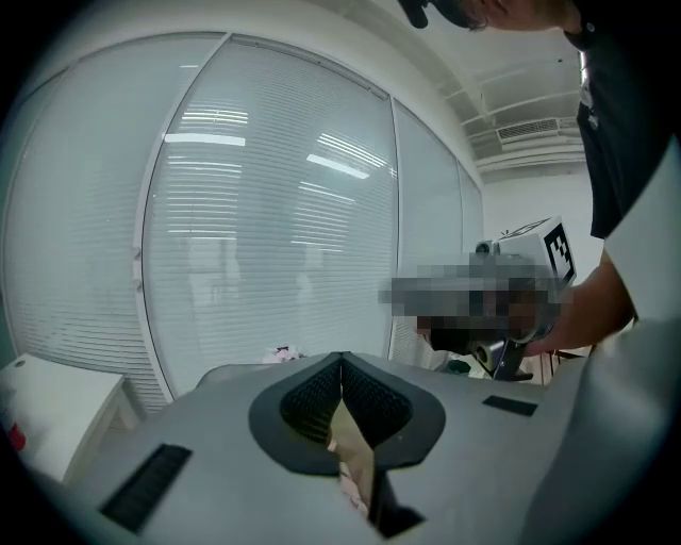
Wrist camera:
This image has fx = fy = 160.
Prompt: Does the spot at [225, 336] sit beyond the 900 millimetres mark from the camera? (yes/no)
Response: no

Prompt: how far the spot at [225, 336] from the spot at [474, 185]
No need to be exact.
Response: approx 2916 millimetres

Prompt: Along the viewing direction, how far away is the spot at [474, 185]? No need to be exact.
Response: About 1673 millimetres.

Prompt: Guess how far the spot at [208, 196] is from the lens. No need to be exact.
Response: 400 millimetres, roughly.

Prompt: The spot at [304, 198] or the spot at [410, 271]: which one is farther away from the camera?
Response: The spot at [410, 271] is the farther one.

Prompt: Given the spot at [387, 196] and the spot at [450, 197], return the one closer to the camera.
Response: The spot at [387, 196] is the nearer one.

